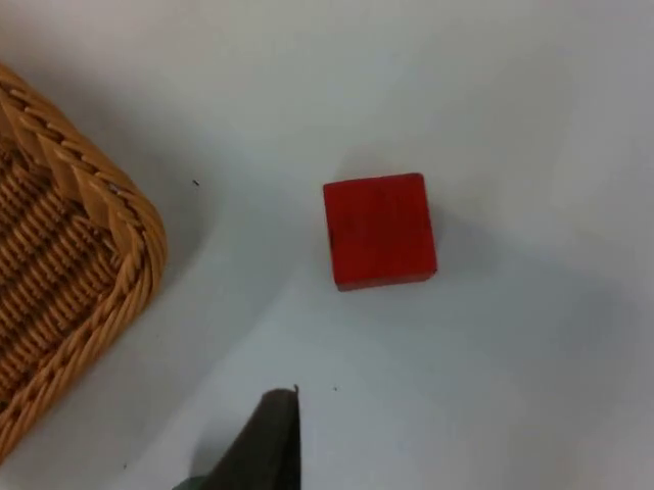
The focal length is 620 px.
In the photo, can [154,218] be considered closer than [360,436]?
Yes

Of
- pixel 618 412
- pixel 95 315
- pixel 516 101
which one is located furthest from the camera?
pixel 516 101

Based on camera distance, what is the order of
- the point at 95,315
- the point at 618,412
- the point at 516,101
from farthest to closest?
the point at 516,101 → the point at 618,412 → the point at 95,315

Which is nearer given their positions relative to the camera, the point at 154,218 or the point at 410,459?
the point at 154,218

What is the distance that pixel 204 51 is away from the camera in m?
0.37

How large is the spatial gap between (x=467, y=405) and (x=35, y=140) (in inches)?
10.18

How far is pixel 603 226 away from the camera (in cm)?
33.9

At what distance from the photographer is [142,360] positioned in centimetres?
34.1

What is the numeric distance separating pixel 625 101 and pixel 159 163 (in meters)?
0.26

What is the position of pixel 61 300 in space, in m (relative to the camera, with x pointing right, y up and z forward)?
(-0.141, -0.020, 0.335)

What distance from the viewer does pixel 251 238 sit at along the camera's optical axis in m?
0.35

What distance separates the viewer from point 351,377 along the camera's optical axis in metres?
0.33

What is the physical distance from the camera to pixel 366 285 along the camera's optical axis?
317 mm

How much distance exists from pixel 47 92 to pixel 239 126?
0.12 m

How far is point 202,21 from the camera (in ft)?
1.21

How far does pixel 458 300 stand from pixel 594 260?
0.247 feet

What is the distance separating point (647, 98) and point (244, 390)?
0.27 metres

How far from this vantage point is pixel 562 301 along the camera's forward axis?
1.094 ft

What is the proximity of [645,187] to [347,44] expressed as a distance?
183mm

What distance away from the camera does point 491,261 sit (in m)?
0.34

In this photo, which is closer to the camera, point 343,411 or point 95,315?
point 95,315

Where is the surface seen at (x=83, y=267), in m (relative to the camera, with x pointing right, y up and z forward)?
(-0.130, -0.003, 0.337)

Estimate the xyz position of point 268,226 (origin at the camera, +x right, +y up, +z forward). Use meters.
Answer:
(-0.032, 0.021, 0.349)
